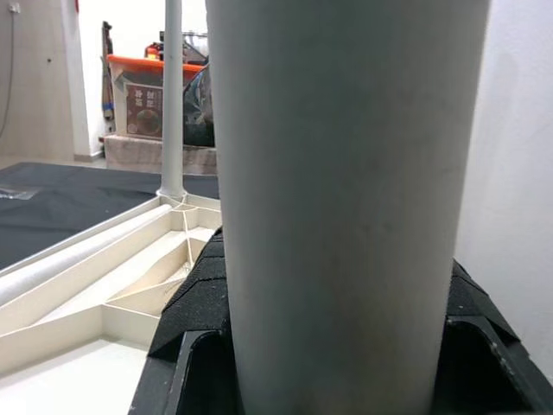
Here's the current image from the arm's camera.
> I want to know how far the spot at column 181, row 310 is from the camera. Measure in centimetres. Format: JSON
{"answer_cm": 6.4}
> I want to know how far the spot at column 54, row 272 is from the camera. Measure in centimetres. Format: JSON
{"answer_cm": 36.4}
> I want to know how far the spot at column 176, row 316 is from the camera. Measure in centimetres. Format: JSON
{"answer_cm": 6.3}
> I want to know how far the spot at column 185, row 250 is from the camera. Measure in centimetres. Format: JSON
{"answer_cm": 45.1}
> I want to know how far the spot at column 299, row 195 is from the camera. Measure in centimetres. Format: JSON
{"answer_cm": 5.1}
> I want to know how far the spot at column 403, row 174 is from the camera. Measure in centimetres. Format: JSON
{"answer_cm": 4.9}
